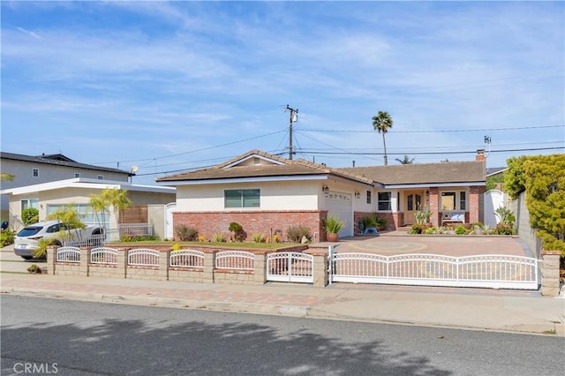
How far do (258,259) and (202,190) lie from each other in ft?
34.6

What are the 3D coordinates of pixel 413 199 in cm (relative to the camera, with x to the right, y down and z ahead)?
(909, 83, 3281)

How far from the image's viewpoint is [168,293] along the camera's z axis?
500 inches

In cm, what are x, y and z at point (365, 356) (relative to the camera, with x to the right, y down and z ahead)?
(121, 246, 691)

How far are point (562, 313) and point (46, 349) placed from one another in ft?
30.6

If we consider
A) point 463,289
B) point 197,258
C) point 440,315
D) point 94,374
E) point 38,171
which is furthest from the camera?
point 38,171

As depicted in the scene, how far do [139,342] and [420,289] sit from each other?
729 centimetres

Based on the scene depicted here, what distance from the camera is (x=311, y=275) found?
1339 cm

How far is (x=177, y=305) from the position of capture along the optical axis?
11609 millimetres

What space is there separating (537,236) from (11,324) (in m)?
12.9

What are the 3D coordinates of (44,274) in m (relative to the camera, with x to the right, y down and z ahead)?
(-8.55, 3.13, 17.02)

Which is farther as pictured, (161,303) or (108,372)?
(161,303)

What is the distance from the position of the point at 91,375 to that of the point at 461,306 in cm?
745

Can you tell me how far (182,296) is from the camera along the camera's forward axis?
12281 millimetres

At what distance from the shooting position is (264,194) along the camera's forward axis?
71.5 ft

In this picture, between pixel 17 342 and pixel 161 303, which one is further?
pixel 161 303

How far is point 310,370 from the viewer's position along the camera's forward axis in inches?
247

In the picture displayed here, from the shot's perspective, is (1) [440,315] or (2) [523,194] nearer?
(1) [440,315]

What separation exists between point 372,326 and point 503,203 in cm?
2494

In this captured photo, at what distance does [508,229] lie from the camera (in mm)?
22906

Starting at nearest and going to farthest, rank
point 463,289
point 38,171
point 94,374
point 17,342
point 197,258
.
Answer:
point 94,374 → point 17,342 → point 463,289 → point 197,258 → point 38,171

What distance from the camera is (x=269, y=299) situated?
11398 millimetres

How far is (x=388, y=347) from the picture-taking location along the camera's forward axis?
739 centimetres
